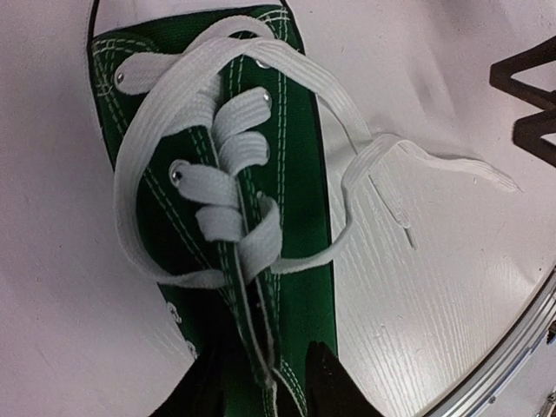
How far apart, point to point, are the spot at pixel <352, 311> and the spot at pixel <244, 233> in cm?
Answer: Around 12.1 cm.
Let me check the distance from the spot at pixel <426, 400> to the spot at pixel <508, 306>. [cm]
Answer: Around 12.8 cm.
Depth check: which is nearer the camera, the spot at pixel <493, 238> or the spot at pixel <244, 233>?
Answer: The spot at pixel <244, 233>.
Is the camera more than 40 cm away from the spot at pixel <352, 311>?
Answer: Nope.
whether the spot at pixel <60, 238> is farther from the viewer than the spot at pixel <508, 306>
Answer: Nope.
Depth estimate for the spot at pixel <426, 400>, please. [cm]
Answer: Around 21.1 cm.
